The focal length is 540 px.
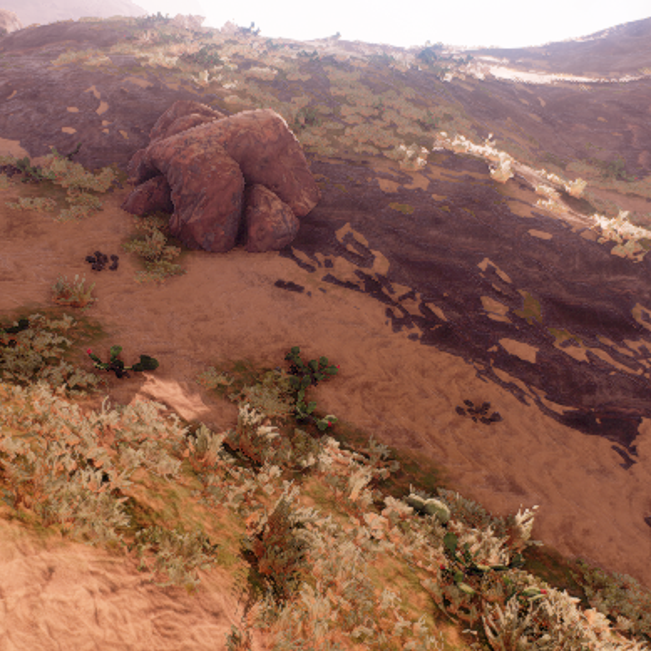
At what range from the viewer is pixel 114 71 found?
16.8 meters

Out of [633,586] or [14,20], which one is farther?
[14,20]

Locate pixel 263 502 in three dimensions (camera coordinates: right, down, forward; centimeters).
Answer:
(-62, 173, 509)

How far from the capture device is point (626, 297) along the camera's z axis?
1184 centimetres

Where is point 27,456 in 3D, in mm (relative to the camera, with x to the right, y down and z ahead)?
(-2344, 1026, 3883)

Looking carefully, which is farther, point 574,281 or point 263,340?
point 574,281

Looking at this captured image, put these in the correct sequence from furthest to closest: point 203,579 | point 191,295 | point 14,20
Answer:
point 14,20
point 191,295
point 203,579

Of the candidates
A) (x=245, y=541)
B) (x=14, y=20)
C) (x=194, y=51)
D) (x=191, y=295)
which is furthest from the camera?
(x=14, y=20)

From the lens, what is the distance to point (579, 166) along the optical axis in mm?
20199

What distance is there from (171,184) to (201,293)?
3233 millimetres

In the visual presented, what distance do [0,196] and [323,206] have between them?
7127 mm

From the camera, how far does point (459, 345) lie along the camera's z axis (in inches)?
399

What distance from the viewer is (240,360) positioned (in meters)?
7.76

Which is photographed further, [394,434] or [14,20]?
[14,20]

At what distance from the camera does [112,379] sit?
608 centimetres

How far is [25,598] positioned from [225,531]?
1849mm

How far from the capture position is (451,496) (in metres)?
6.45

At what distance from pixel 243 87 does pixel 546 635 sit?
1738cm

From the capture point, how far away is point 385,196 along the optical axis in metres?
13.3

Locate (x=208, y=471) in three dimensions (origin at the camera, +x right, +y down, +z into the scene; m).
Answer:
(-1.19, 1.47, 5.20)

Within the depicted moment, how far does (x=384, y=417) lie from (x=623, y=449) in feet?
13.2

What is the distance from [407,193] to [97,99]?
9.36 meters

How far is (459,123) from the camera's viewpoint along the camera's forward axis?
20146mm
